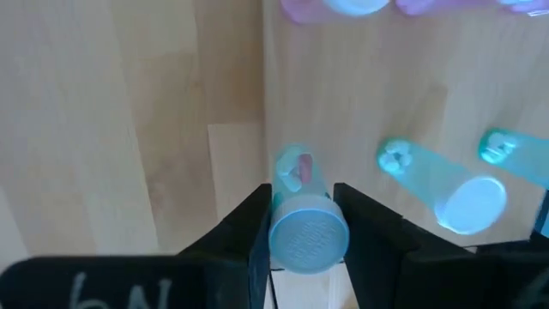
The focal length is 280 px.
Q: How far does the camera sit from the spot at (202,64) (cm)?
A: Close to 17.8 cm.
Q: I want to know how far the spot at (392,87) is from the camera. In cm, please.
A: I'd estimate 15.1 cm.
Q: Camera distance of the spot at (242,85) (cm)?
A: Approximately 18.6 cm.
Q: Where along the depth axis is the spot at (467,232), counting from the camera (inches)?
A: The camera is 4.4 in from the spot at (467,232).
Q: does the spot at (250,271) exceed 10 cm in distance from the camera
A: no
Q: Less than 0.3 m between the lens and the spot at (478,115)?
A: yes
